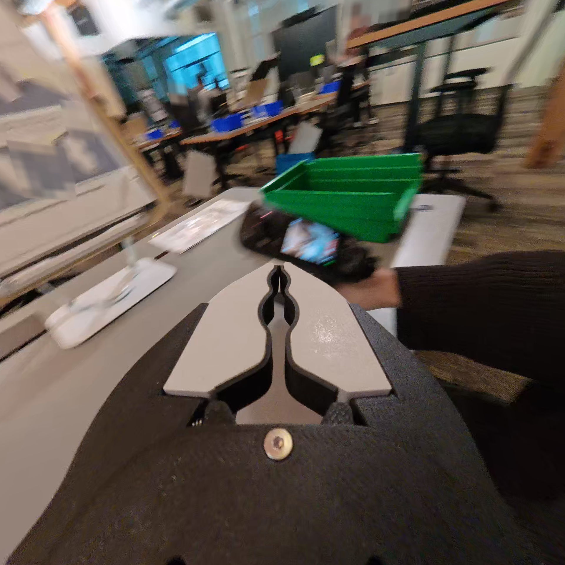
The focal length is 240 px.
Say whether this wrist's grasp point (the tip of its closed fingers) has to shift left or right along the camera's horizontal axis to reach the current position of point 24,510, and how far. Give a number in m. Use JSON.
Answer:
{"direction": "left", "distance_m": 0.256}

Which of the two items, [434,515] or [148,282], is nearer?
[434,515]

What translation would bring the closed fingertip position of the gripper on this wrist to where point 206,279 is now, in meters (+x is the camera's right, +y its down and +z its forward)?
(-0.155, 0.003, 0.342)

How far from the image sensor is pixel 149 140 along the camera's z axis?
12.802 feet

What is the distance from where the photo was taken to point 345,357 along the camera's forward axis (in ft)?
0.24

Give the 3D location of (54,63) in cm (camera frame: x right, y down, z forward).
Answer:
(-36.0, -34.5, 37.4)

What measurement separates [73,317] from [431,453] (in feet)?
2.01

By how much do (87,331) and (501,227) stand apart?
212.4cm

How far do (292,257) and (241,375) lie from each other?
0.14m

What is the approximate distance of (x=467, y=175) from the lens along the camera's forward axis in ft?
7.15

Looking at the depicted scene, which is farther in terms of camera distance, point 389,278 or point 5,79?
point 5,79

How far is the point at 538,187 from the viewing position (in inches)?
70.82

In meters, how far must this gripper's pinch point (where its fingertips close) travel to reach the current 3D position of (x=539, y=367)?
0.24

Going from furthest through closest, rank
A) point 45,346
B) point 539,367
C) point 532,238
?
point 532,238 > point 45,346 > point 539,367

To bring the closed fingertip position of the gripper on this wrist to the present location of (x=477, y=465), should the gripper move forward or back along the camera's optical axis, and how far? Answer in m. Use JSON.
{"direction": "back", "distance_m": 0.094}

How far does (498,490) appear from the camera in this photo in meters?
0.21

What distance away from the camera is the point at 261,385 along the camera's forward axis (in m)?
0.07

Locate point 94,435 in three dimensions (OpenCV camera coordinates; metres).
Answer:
(-0.043, 0.035, 0.055)

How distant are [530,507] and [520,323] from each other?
0.14m

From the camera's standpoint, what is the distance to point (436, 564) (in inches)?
1.43

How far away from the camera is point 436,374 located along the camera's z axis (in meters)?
0.92

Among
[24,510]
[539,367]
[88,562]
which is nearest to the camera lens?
[88,562]

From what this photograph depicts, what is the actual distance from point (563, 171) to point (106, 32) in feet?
26.12

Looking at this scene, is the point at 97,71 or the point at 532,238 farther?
the point at 97,71

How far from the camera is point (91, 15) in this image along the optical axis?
15.567ft

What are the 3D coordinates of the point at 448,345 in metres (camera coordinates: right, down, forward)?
(0.169, 0.065, 0.242)

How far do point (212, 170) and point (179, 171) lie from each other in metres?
2.34
